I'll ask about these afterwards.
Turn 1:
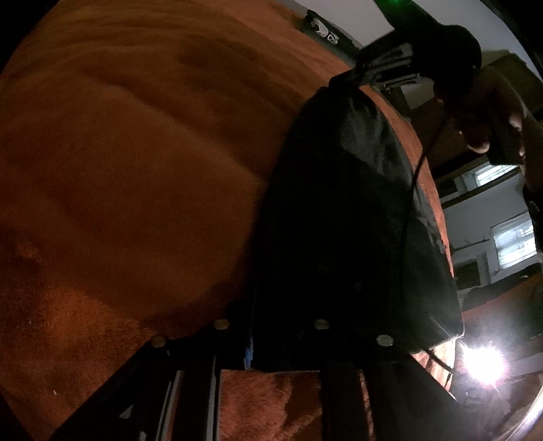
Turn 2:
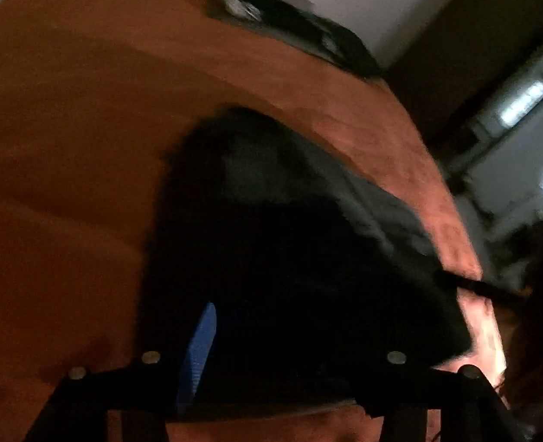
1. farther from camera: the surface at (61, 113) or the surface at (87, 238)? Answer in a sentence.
Comparing the surface at (61, 113) with the surface at (87, 238), the object at greater depth is the surface at (61, 113).
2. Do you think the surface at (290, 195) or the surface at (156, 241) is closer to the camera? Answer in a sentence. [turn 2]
Of the surface at (156, 241) and the surface at (290, 195), the one nearer the lens is the surface at (156, 241).
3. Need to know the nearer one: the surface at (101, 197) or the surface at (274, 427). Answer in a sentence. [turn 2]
The nearer to the camera, of the surface at (101, 197) and the surface at (274, 427), is the surface at (274, 427).
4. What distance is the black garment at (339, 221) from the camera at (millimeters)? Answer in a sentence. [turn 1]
From the lens, the black garment at (339, 221) is about 144 mm away.
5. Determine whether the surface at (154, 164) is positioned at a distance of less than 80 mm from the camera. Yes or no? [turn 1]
no
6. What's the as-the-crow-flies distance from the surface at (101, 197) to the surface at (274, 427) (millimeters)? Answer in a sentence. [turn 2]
The direct distance between the surface at (101, 197) and the surface at (274, 427) works out to 243 mm.
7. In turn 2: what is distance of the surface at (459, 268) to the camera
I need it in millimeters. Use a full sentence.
The camera's distance to the surface at (459, 268) comes out to 440 mm.
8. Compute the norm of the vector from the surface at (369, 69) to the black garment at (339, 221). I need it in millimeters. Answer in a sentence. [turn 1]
The direct distance between the surface at (369, 69) and the black garment at (339, 221) works out to 181 mm.
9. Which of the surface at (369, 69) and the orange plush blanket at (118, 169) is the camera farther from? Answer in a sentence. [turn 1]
Of the surface at (369, 69) and the orange plush blanket at (118, 169), the one farther from the camera is the surface at (369, 69).
